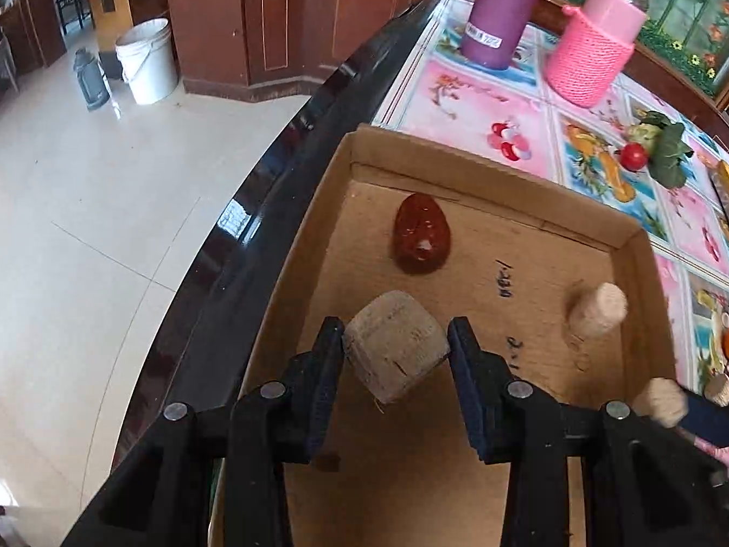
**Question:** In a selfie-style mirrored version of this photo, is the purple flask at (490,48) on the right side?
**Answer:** no

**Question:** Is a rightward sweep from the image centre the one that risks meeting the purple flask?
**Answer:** yes

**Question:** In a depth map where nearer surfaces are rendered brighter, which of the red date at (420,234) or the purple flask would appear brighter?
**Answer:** the red date

